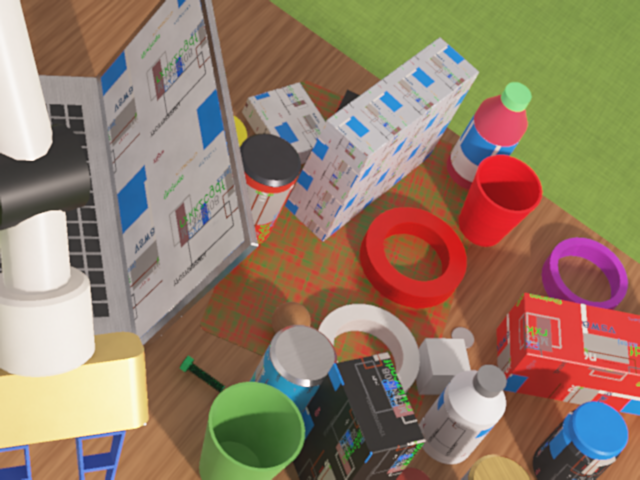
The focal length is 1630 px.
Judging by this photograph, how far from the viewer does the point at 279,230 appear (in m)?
1.76

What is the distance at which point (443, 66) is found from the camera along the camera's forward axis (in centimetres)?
173.9

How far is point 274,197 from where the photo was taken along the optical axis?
1653mm

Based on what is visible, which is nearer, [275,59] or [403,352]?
[403,352]

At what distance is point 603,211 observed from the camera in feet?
9.17

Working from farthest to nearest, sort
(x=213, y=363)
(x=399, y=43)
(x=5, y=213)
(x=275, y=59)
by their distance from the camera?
(x=399, y=43) → (x=275, y=59) → (x=213, y=363) → (x=5, y=213)

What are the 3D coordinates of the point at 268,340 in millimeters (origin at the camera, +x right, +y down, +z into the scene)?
(-53, 103, 1675)

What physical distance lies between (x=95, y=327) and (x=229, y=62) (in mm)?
404

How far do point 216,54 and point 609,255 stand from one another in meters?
0.54

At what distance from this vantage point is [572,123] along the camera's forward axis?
2.89 meters

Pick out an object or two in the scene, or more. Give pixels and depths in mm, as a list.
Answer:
- jar (582,444): 1597 mm
- laptop (156,172): 1636 mm

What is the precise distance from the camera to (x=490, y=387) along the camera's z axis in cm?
156.7

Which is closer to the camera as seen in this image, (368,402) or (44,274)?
(44,274)

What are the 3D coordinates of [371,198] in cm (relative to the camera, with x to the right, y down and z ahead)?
(5.7, -4.6, 179.6)

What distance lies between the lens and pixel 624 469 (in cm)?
171.8

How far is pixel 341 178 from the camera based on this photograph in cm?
168.6

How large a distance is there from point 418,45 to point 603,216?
444 mm

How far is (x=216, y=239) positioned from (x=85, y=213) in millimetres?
216
